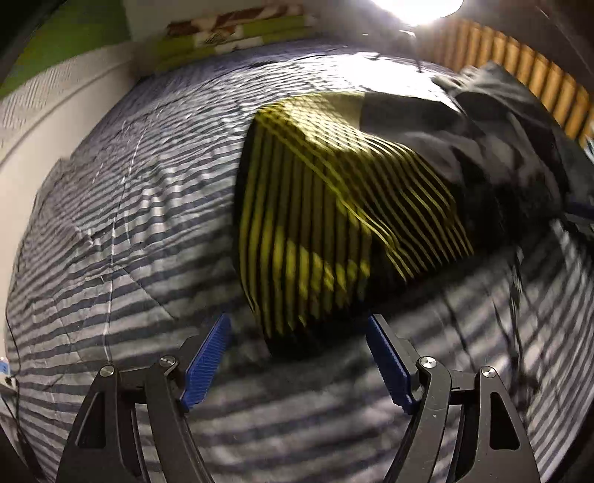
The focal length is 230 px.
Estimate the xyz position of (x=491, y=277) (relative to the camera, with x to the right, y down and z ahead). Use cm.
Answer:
(17.2, 2.2, 14.9)

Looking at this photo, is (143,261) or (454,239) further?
(143,261)

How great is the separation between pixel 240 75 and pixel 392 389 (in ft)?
2.124

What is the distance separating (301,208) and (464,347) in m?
0.156

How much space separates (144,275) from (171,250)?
0.119 ft

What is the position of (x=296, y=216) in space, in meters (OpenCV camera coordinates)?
(-0.001, -0.021, 0.136)

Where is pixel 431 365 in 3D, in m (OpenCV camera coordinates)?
(0.051, 0.043, 0.069)

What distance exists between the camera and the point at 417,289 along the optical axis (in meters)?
0.153

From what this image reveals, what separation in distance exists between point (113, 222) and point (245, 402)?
26.1 centimetres

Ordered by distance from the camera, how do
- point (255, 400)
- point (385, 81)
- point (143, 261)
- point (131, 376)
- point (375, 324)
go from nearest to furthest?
point (131, 376)
point (375, 324)
point (255, 400)
point (143, 261)
point (385, 81)

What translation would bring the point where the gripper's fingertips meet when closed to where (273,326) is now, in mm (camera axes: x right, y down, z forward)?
(-15, 10, 5)

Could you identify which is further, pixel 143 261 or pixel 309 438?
pixel 143 261

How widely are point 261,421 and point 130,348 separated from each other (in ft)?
0.411

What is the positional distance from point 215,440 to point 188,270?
5.38 inches

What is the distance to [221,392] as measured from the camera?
12.9 centimetres

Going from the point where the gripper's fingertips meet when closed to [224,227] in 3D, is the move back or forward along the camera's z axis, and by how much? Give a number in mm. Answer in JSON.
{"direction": "forward", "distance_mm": 65}

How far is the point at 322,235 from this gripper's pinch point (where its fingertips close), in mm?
47

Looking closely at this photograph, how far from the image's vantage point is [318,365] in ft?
0.444

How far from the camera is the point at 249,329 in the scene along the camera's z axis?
0.151 metres

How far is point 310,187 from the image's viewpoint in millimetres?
134

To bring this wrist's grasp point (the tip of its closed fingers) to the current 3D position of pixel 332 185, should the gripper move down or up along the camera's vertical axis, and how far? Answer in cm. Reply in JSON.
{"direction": "up", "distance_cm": 7.4}

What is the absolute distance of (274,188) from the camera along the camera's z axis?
0.141m

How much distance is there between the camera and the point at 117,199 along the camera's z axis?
0.241 metres

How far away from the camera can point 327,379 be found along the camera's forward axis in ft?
0.427

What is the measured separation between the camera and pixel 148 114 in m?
0.401

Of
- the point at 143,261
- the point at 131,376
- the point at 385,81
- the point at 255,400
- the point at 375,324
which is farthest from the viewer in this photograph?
the point at 385,81
